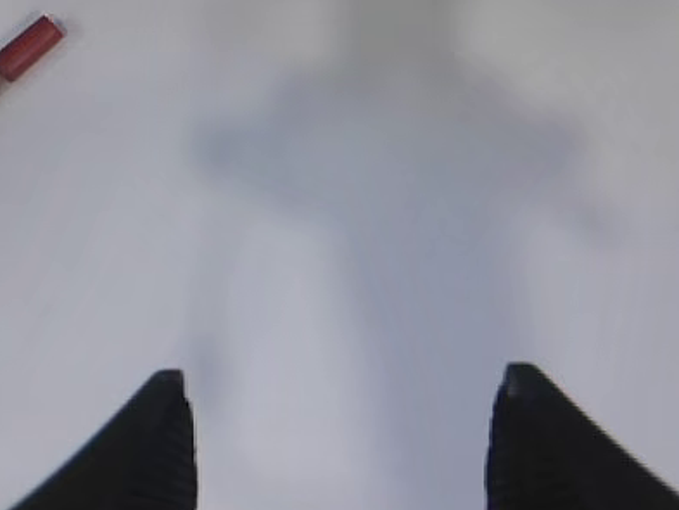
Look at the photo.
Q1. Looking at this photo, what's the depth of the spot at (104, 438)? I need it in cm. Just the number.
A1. 9.8

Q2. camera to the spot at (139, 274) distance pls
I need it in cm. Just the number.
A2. 38.7

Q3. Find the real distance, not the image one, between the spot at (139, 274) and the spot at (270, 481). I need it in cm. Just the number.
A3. 11.0

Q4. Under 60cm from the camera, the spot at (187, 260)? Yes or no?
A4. Yes.

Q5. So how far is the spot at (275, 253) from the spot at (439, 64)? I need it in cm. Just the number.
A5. 11.9

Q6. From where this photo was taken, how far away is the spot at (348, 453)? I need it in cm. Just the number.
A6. 38.5

